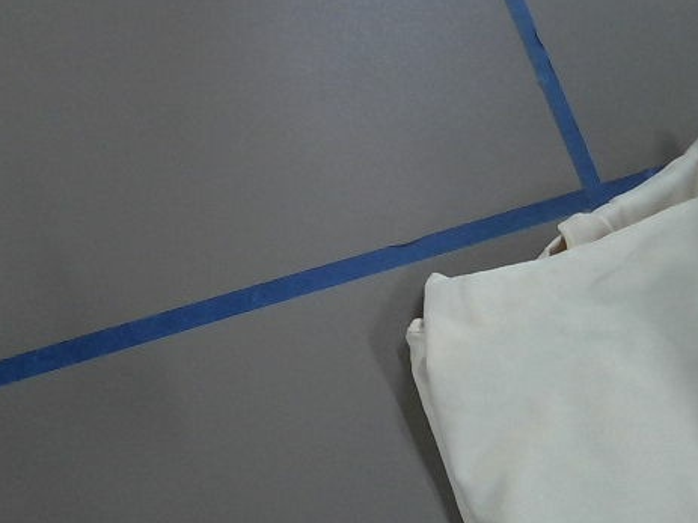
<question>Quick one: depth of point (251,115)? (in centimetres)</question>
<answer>31.1 cm</answer>
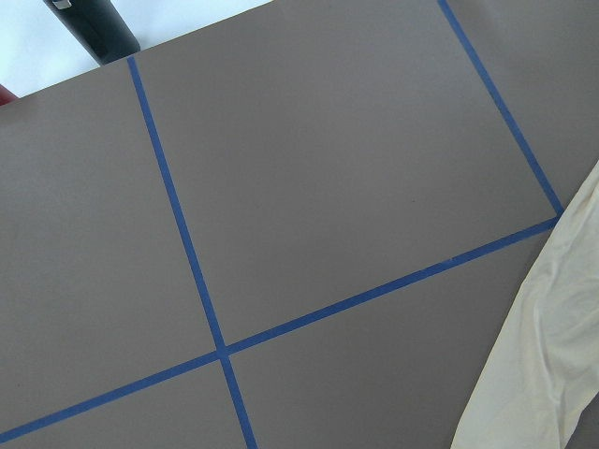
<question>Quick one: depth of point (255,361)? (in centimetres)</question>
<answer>46.9 cm</answer>
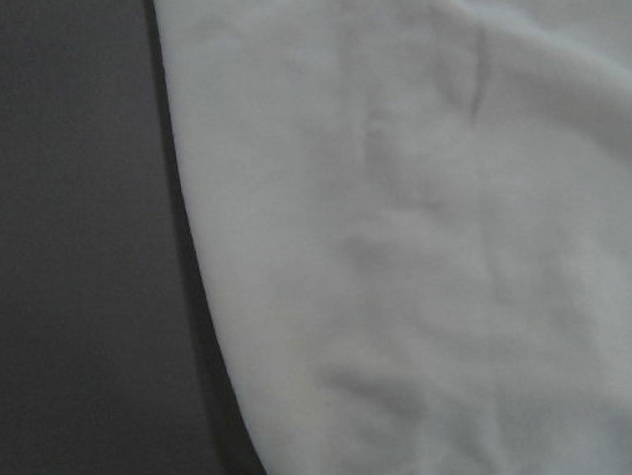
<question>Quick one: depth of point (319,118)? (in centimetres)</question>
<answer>15.7 cm</answer>
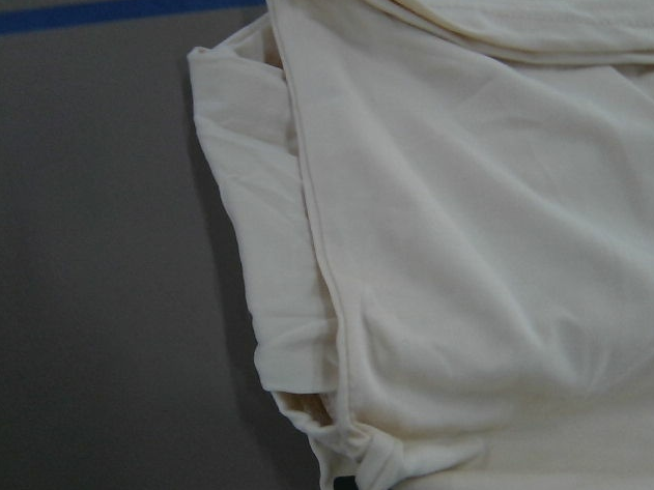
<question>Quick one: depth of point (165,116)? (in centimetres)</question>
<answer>21.6 cm</answer>
